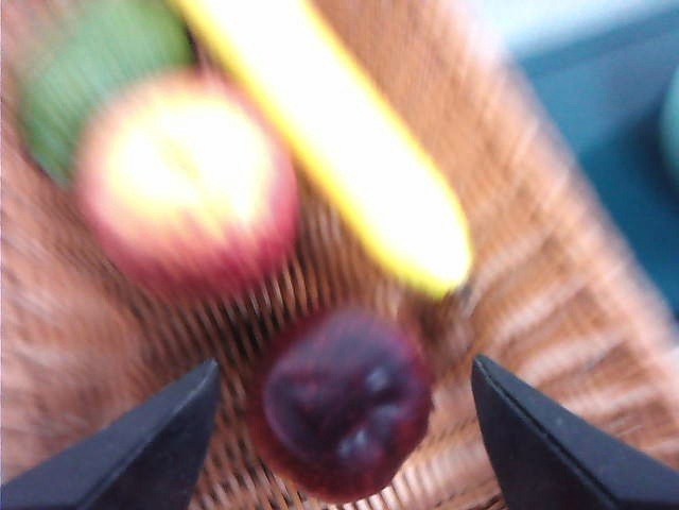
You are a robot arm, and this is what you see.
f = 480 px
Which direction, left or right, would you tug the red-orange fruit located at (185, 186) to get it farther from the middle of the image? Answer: left
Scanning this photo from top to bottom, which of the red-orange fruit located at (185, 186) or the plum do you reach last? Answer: the plum
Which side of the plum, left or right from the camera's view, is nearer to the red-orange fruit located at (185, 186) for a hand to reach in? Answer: left
